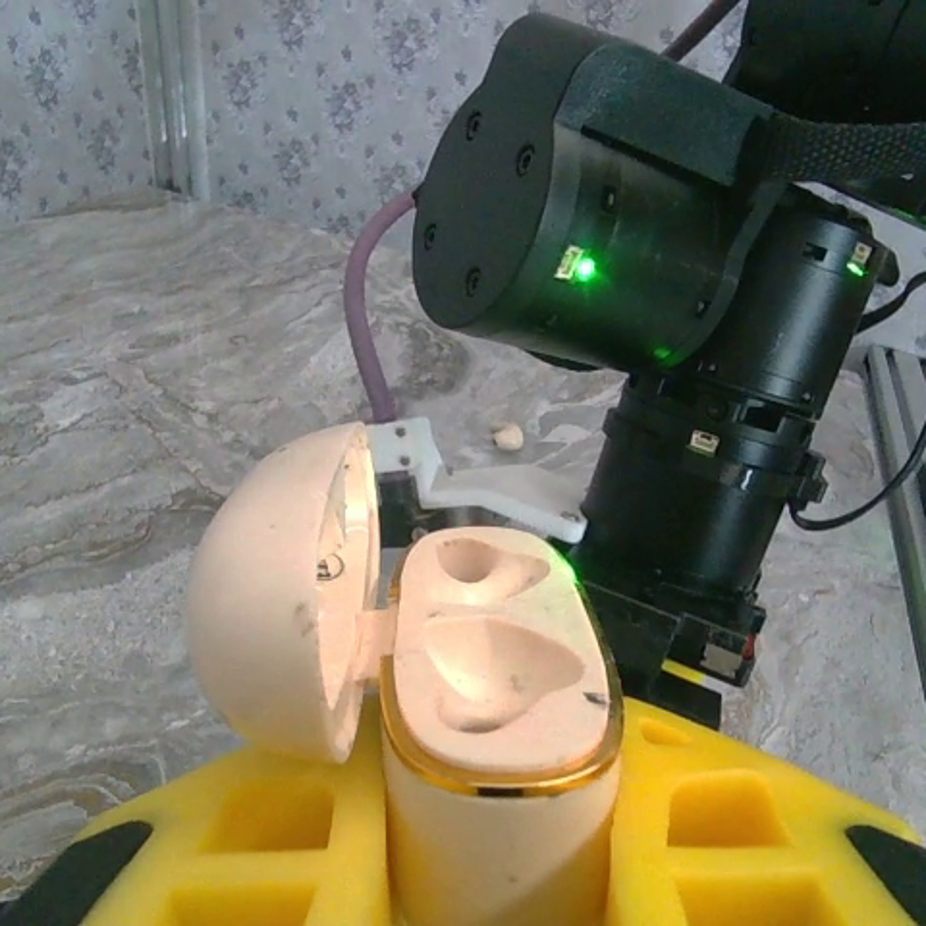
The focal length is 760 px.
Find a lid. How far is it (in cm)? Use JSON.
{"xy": [284, 579], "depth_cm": 6.5}
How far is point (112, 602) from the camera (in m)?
0.319
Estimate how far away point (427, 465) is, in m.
0.223
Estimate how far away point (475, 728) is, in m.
0.065
